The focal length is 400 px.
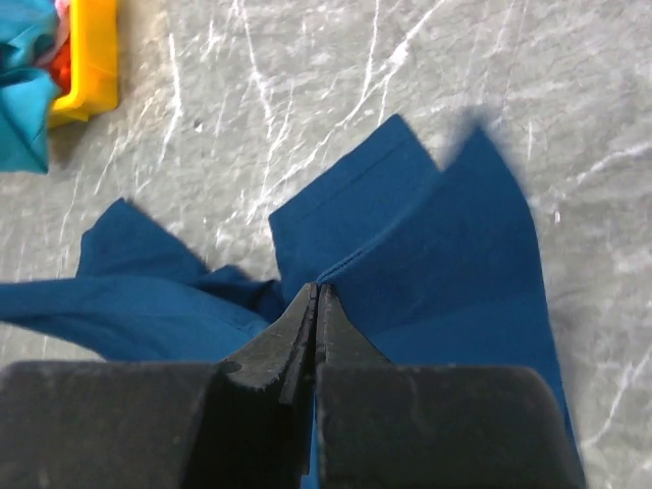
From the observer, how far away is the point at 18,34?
431 mm

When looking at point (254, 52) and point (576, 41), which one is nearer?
point (576, 41)

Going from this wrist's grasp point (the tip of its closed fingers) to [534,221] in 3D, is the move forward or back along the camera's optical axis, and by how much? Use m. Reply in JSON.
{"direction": "forward", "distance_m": 0.144}

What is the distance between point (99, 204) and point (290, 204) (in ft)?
0.983

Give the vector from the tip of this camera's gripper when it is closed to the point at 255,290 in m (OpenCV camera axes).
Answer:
(-0.072, 0.029, 0.242)

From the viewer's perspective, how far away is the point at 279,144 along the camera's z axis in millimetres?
395

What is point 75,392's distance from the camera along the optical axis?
0.032 m

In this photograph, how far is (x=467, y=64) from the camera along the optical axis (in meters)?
0.316

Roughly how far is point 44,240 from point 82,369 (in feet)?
2.229

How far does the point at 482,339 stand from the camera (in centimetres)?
30.1

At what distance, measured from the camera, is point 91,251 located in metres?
0.515

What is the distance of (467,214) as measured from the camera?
310 mm

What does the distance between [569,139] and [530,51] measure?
0.073 metres

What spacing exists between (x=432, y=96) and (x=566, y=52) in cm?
9.8

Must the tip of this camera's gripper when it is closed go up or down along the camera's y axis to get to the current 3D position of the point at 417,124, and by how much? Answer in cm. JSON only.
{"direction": "up", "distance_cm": 11.7}

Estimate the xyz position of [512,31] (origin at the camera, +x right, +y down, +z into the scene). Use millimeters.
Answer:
(136, -161, 301)

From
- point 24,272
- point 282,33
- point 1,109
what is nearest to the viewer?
point 282,33

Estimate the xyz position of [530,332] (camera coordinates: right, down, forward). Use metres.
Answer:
(0.142, 0.065, 0.288)

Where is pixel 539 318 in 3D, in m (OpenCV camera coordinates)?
(0.148, 0.055, 0.287)

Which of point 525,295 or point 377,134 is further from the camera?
point 377,134

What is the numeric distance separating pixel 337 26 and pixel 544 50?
179 mm

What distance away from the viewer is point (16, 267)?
613 mm

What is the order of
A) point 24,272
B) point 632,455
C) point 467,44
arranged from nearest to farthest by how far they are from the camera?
point 632,455 < point 467,44 < point 24,272

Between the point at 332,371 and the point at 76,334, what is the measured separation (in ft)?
1.649

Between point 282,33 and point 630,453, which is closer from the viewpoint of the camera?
point 630,453

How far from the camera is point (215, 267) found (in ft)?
1.410

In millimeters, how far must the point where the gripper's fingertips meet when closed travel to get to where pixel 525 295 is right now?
205
